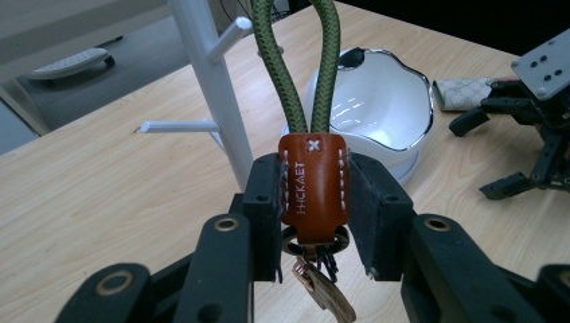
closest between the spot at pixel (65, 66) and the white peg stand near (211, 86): the white peg stand near (211, 86)
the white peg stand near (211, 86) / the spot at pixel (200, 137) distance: 0.23 meters
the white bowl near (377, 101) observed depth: 0.35 meters
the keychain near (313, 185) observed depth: 0.09 meters
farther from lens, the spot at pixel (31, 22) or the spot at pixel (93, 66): the spot at pixel (93, 66)
